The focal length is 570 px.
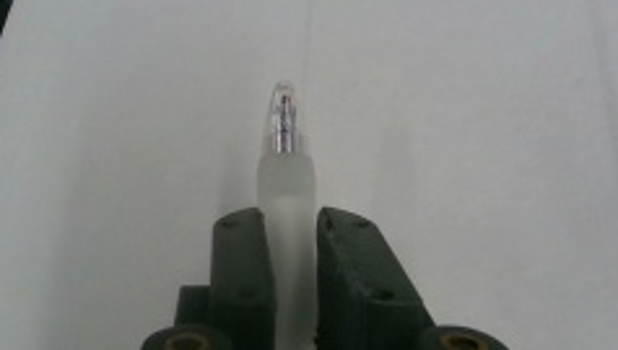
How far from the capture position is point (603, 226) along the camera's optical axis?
0.165 meters

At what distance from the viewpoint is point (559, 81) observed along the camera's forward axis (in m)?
0.187

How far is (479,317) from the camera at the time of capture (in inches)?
5.97

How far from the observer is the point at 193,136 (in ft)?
0.577

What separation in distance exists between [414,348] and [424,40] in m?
0.140

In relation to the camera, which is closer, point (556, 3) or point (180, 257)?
point (180, 257)

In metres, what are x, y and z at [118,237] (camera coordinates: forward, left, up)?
(0.159, 0.056, -0.018)

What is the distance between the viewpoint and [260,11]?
199 millimetres

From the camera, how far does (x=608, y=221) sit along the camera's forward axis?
0.543 ft

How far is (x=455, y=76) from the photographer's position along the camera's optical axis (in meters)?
0.188

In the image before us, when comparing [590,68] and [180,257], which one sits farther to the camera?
[590,68]

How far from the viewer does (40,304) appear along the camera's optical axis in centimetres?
14.9

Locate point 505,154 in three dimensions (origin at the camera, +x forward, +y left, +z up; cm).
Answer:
(17.5, -5.7, 0.6)

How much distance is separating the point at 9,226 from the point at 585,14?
0.195 metres

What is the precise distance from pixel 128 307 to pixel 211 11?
10.7 centimetres

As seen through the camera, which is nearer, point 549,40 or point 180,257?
point 180,257

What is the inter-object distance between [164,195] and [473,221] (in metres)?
0.089

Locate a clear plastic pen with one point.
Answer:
[289, 208]
